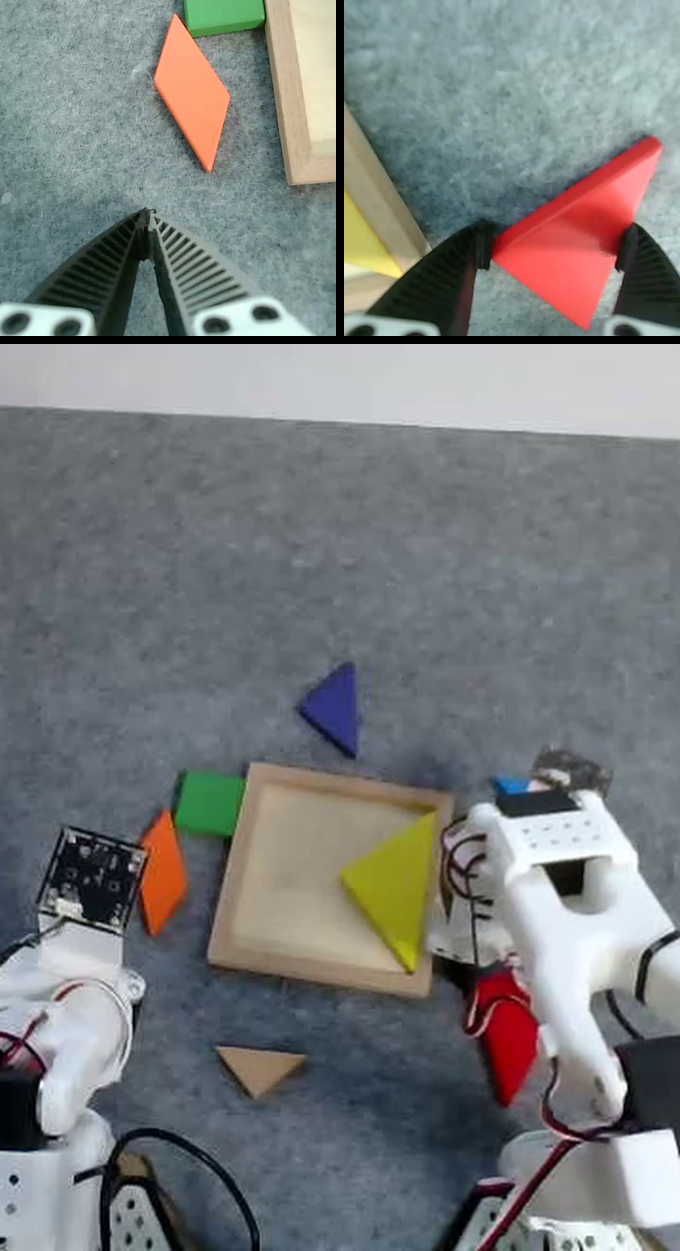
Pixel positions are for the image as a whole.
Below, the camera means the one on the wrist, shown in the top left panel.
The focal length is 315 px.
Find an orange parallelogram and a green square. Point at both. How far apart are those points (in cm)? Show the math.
Orange parallelogram: pixel (192, 90), depth ≈ 13.6 cm
Green square: pixel (224, 14), depth ≈ 14.2 cm
Gap across the image ≈ 3.8 cm
Depth gap = 14.2 - 13.6 = 0.6 cm
Distance = √(gap across the image² + depth gap²) = √(3.8² + 0.6²) = 3.8 cm
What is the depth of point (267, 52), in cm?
14.3
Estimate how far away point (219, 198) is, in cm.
13.6
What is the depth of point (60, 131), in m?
0.153
